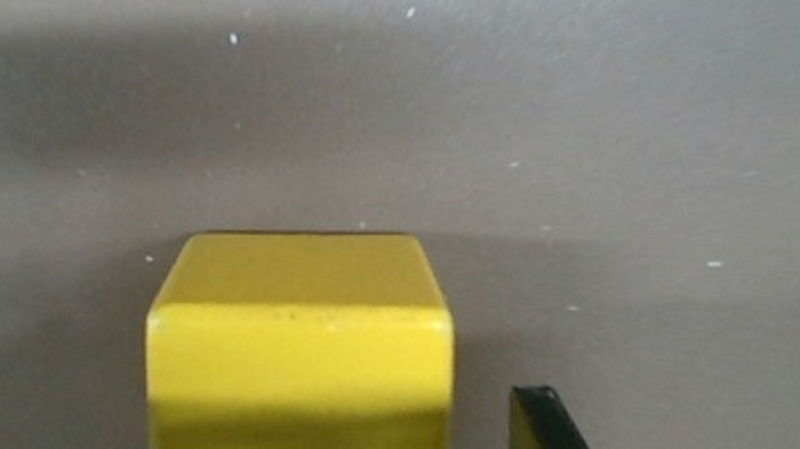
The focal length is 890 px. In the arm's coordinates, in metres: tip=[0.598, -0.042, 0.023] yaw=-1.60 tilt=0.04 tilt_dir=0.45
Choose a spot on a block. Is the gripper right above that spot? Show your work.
Block: at (299, 413)
Where the gripper would land: (253, 418)
Gap right in the image ≈ 0.009 m
Gap up in the image ≈ 0.007 m
Image right, in the arm's axes = (cos(yaw), sin(yaw)) = (cos(-1.60), sin(-1.60)) = (-0.029, -1.000)
Image up, in the arm's axes = (-sin(yaw), cos(yaw)) = (1.000, -0.029)
Move = gap right × image right + gap up × image up = 0.009 × (-0.029, -1.000) + 0.007 × (1.000, -0.029) = (0.007, -0.009) m
New position = tip + move = (0.598, -0.042) + (0.007, -0.009) = (0.605, -0.051) m
Distance to move = √(0.007² + (-0.009)²) = 0.011 m
Lined up (within 0.02 m)? 0.011 < 0.02, so yes
